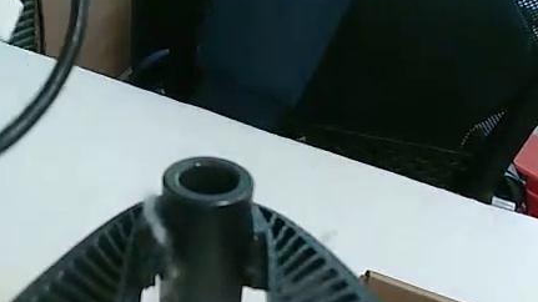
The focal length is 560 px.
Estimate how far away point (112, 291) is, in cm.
10.0
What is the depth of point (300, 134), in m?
0.777
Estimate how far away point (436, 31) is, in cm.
64.2
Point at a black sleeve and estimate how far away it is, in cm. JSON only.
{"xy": [206, 245], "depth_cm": 11.8}
